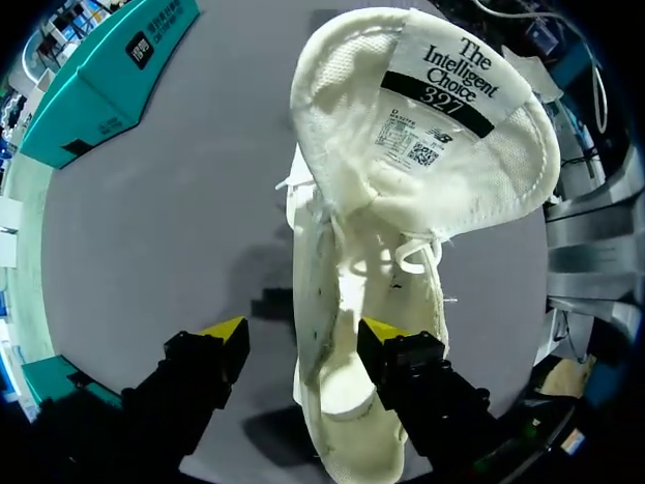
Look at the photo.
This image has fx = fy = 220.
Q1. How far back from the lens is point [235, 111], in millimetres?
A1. Roughly 198 mm from the viewpoint.

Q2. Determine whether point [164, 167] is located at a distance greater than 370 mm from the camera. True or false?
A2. False.

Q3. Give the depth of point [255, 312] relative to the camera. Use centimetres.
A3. It's about 18.1 cm away.

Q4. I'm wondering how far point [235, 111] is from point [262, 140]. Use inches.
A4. I get 2.2 in.

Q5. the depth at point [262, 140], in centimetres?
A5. I'd say 19.6 cm.

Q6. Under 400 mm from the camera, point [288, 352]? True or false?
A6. True.

